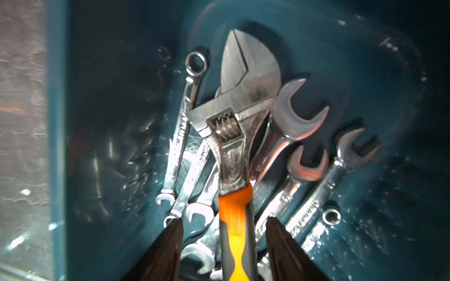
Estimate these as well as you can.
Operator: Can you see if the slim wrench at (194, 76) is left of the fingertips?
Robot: Yep.
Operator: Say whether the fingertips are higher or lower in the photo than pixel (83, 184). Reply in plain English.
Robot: The fingertips are lower in the photo.
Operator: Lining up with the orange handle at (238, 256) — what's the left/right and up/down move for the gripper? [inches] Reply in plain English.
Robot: Roughly 0.3 inches right and 0.5 inches down.
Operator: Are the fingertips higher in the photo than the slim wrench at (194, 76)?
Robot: Nope.
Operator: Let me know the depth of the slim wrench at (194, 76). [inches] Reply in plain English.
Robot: Close to 4.0 inches.
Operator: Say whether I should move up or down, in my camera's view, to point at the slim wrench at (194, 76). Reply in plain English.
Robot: Up, in its own frame.
